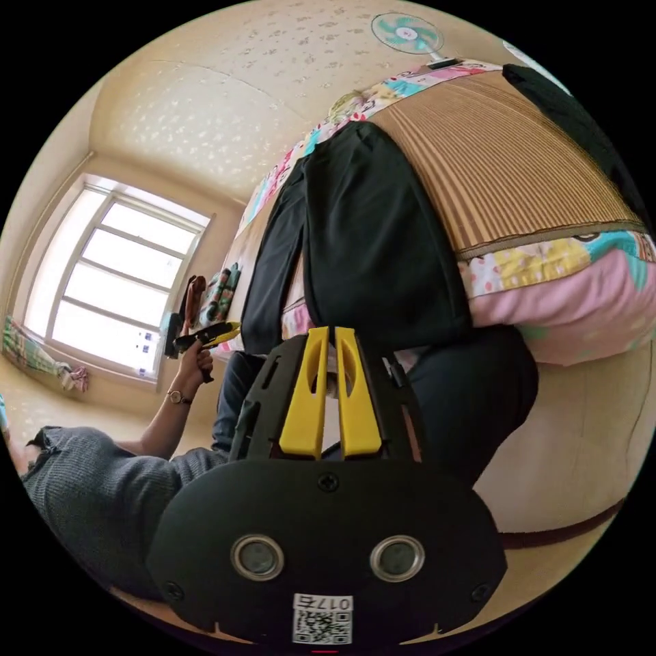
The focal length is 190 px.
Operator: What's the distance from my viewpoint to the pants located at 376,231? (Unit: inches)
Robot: 11.1 inches
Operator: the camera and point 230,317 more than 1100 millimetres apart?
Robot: no
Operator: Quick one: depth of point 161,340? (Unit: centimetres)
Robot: 136.4 centimetres
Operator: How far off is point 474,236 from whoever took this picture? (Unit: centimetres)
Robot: 17.1 centimetres
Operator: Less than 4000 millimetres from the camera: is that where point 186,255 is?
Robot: yes
